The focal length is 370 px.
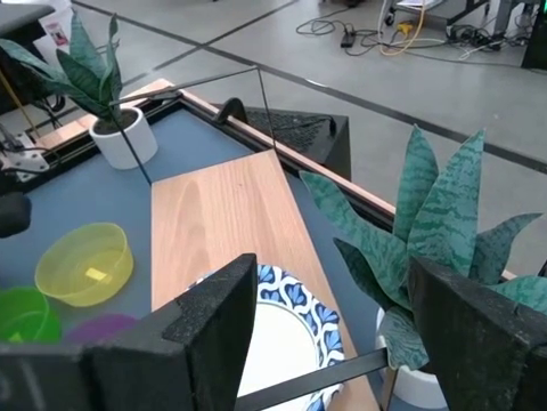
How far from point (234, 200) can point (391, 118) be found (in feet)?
6.057

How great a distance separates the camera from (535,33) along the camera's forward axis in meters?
2.213

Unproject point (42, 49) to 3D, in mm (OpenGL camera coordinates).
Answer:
(-772, 522, -1299)

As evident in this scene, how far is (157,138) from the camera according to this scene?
84.0 cm

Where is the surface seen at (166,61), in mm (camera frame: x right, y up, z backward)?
(-967, 1320, -3477)

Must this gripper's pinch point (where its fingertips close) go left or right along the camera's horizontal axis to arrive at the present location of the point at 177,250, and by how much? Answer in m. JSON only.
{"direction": "left", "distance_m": 0.145}

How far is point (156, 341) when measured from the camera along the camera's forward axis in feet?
0.202

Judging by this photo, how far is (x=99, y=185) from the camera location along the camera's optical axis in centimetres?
73.5

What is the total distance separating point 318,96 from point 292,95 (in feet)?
0.634

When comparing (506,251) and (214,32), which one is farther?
(214,32)

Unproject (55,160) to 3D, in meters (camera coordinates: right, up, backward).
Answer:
(-0.460, 0.095, -0.816)

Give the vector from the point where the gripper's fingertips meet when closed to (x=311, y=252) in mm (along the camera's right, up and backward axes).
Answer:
(29, -39, -348)

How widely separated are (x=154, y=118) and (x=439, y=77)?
2.144 meters

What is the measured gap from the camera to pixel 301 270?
17.32 inches

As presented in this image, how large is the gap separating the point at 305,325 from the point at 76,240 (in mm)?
378

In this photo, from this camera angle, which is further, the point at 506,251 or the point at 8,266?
the point at 8,266

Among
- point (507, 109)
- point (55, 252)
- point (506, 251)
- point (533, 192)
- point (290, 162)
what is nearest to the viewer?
point (506, 251)

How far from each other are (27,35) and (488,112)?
2.156 meters

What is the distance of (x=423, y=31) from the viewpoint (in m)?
2.970

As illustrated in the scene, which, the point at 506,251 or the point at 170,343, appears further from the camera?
the point at 506,251

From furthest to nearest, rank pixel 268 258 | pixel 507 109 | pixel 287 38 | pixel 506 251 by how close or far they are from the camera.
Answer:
1. pixel 287 38
2. pixel 507 109
3. pixel 268 258
4. pixel 506 251

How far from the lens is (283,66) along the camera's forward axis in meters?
2.955

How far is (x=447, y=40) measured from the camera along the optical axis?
277.6 cm

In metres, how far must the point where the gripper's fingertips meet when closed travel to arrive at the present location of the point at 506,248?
0.248

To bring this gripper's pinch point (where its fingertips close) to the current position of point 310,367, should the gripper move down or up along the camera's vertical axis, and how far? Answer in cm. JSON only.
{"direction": "down", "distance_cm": 13.4}

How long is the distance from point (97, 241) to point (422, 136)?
477mm

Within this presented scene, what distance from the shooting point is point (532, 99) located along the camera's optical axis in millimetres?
2036
